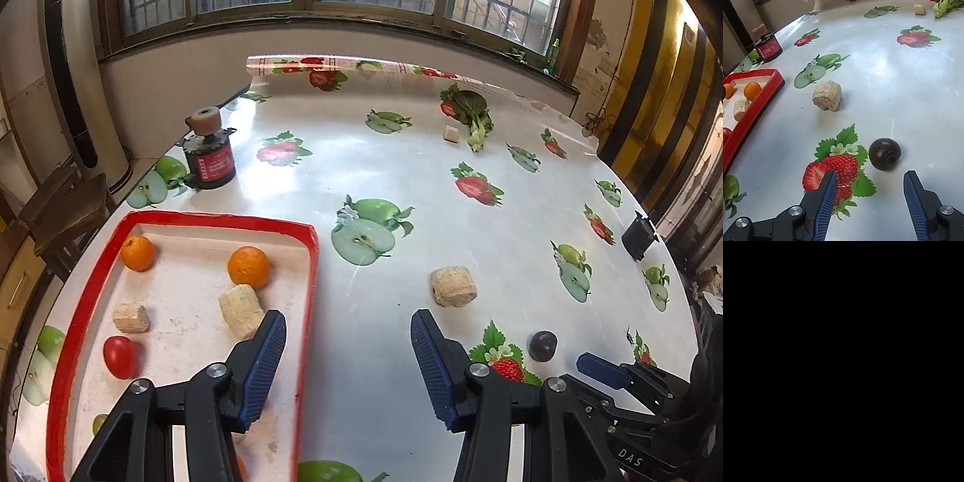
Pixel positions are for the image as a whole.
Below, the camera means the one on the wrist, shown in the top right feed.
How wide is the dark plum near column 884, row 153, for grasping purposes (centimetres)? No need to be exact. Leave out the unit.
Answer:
3
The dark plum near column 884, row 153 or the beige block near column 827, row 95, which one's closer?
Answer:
dark plum
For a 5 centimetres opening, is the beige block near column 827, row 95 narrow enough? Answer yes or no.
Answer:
Yes
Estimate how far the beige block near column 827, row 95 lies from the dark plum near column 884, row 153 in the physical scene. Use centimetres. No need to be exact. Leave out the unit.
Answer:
9
